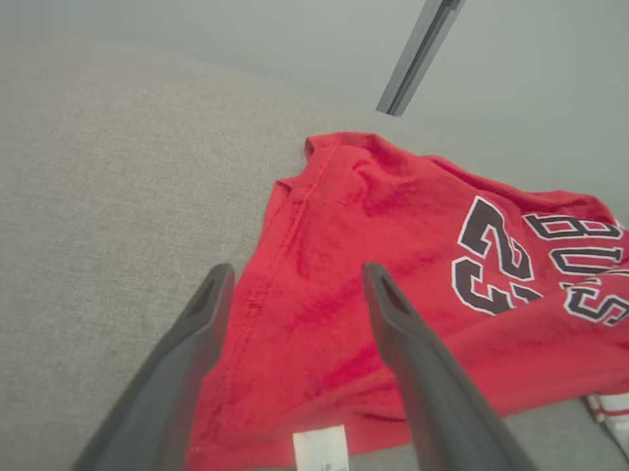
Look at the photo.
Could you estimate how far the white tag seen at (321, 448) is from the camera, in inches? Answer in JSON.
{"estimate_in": 5.7}
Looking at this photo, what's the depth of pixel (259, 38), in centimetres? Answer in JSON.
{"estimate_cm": 64.1}
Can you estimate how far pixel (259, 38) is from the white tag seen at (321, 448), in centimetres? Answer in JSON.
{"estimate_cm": 70.5}
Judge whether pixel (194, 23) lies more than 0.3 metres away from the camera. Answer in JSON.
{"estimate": true}
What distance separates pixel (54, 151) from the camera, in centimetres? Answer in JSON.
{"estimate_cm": 21.3}
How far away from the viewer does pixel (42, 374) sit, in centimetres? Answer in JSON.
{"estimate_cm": 13.4}
